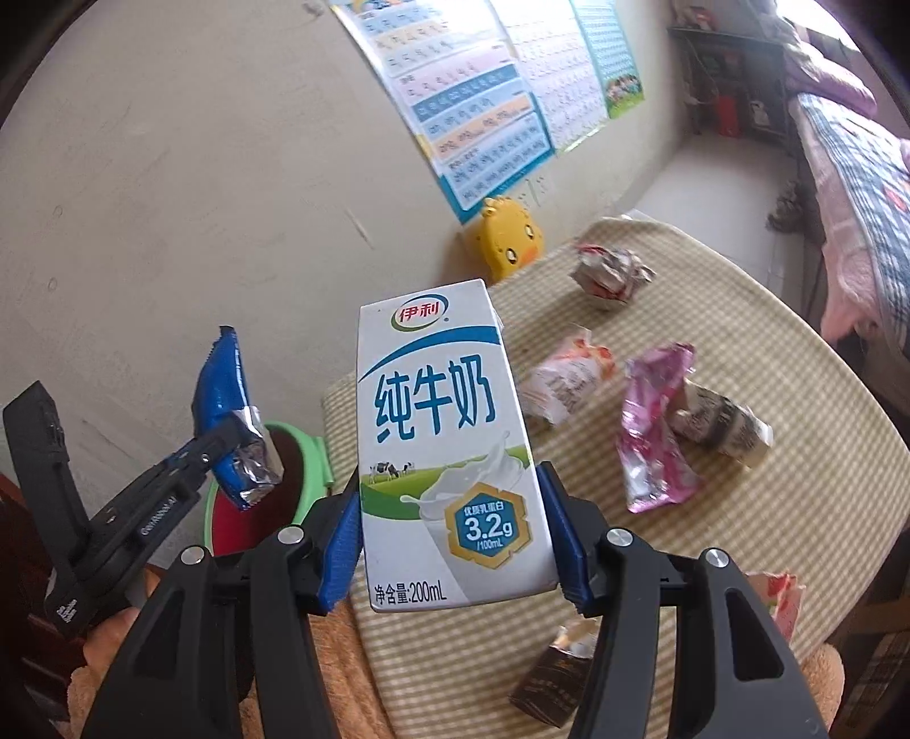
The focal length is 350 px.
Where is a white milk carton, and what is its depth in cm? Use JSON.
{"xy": [450, 455], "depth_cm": 10.2}
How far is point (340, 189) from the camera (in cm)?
50.7
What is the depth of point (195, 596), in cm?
4.7
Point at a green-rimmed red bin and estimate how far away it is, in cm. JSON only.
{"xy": [307, 455], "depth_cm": 38.0}
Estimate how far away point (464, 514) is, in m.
0.093
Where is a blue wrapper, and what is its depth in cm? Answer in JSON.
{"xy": [225, 392], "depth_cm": 19.2}
